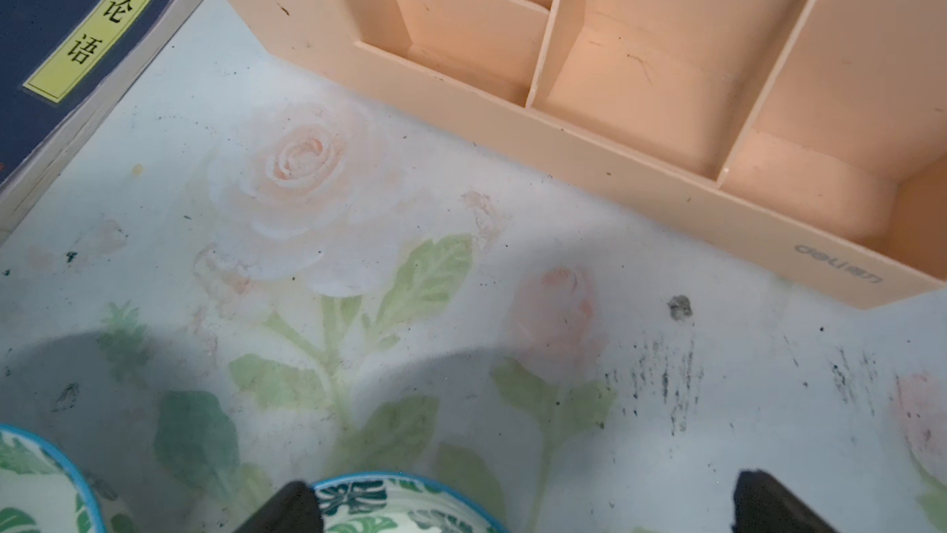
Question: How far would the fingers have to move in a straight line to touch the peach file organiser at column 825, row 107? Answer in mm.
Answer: Estimated at 194mm.

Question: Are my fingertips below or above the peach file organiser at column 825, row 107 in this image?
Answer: The fingertips appear below the peach file organiser at column 825, row 107 in the image.

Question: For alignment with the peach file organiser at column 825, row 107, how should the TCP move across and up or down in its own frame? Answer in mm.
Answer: It's 132mm to the right and 46mm up.

